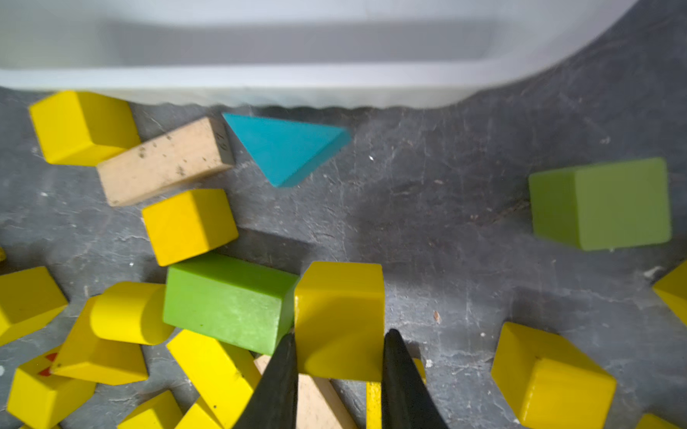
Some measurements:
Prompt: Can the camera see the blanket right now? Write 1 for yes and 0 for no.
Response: 0

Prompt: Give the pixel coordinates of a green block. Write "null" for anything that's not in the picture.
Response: (227, 299)

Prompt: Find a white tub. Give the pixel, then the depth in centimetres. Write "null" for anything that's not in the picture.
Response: (292, 44), 13.4 cm

